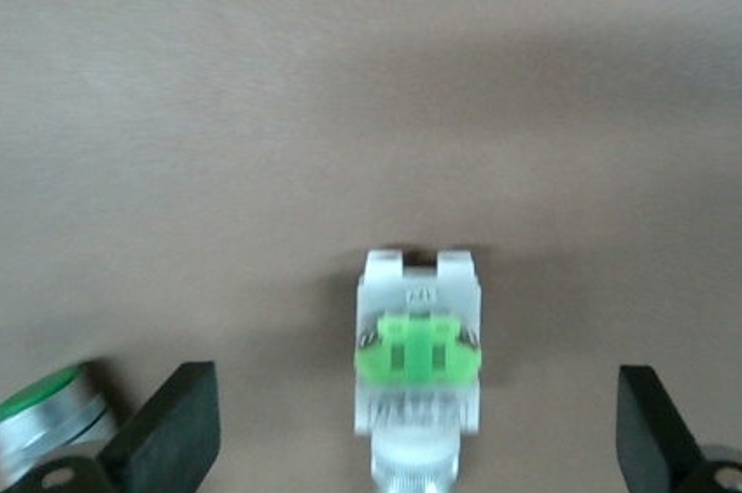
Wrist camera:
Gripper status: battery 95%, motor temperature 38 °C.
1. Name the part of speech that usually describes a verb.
An adverb usually describes a verb.
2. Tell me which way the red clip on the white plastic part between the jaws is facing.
The clip on the white plastic part is bright green rather than red, and it faces up toward the camera.
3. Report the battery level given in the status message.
The battery level is 95%.
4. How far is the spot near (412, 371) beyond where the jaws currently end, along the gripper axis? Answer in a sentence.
Measured along the approach axis, the fingertips are short of the spot near (412, 371) by 3.0 centimetres.
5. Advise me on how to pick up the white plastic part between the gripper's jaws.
Close the jaws gently on the sides of its white body, avoiding pressure on the coloured piece on top.
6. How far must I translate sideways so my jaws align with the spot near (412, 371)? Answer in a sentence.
The off-center distance of the spot near (412, 371) from the gripper centerline is 0.4 centimetres left.
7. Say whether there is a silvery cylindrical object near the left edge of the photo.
Yes, there is one.
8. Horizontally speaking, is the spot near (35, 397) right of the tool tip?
no
